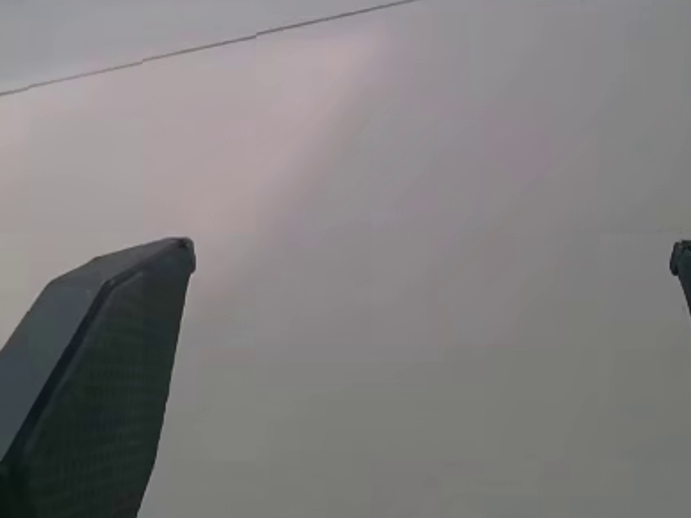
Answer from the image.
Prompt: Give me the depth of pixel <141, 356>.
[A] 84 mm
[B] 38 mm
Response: [A] 84 mm

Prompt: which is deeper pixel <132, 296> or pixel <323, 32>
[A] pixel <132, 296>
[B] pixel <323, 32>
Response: [B] pixel <323, 32>

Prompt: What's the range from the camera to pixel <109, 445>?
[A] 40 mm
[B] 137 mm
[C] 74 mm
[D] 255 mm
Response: [C] 74 mm

